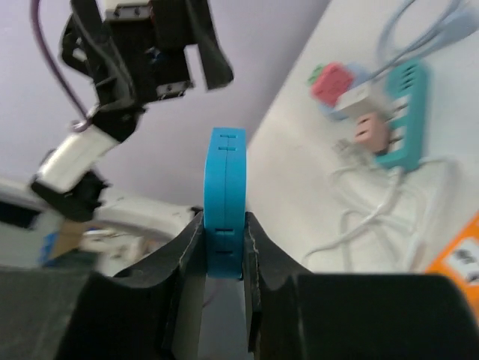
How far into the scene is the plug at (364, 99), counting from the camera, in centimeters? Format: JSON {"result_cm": 37.9}
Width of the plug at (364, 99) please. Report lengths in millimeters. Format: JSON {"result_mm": 41}
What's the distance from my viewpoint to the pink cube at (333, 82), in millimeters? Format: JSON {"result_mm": 499}
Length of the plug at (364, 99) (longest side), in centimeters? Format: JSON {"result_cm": 7.0}
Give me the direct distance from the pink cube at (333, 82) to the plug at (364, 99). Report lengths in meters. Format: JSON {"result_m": 0.136}
